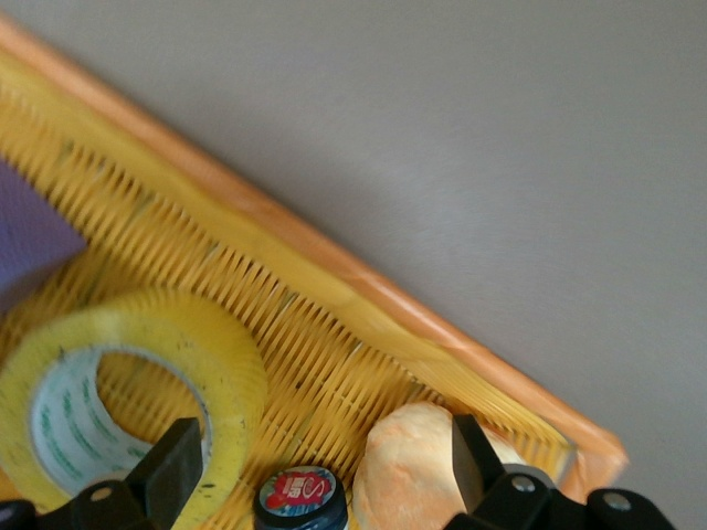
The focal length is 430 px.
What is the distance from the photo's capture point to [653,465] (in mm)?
248

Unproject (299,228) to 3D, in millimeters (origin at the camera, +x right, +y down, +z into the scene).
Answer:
(-20, -14, 155)

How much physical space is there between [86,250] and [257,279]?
88 mm

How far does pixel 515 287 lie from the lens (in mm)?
229

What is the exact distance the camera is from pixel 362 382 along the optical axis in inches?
9.06

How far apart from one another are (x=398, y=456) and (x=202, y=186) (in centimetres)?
14.2

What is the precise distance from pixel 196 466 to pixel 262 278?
3.82 inches

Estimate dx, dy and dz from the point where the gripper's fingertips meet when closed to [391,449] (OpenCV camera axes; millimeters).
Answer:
(27, 24, 31)

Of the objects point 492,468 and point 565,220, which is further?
point 565,220

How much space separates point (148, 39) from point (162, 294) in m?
0.12

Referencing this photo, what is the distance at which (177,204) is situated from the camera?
0.20 m

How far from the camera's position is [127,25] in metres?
0.20

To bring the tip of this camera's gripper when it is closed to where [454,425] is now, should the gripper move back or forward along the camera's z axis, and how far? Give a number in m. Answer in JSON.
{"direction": "back", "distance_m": 0.021}

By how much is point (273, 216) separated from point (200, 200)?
33mm

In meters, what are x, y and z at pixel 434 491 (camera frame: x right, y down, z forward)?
(0.034, 0.096, 0.182)

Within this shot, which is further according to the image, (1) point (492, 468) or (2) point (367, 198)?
(2) point (367, 198)

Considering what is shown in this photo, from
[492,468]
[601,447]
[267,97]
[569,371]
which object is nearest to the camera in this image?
[492,468]

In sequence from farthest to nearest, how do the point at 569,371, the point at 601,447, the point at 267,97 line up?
the point at 569,371 → the point at 267,97 → the point at 601,447

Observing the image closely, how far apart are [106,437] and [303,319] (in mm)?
124

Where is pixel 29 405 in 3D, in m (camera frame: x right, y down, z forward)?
(-0.144, 0.061, 0.187)

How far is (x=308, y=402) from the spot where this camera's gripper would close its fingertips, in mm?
73

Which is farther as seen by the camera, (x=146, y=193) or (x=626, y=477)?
(x=626, y=477)

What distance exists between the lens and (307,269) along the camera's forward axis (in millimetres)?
169

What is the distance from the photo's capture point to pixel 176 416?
0.23m

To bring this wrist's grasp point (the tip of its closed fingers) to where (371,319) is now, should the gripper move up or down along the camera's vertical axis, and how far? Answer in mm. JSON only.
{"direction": "up", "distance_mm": 38}

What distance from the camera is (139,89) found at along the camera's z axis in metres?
0.21

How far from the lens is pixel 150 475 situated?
11.4cm
